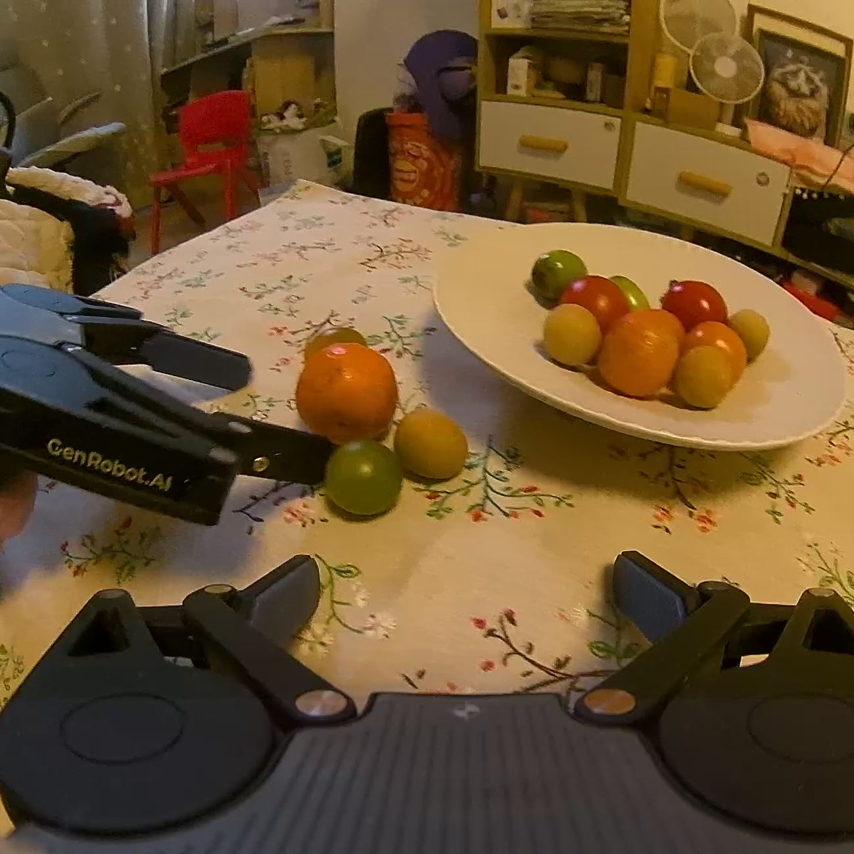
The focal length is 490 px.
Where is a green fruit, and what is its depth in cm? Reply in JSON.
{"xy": [363, 477], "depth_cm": 16.2}
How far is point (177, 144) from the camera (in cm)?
161.7
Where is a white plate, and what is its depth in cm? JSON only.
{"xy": [783, 407], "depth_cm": 17.5}
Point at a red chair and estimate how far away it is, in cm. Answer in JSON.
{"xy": [204, 151], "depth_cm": 129.0}
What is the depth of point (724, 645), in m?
0.07
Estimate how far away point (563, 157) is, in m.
1.00
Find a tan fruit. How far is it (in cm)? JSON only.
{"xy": [430, 443], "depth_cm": 17.7}
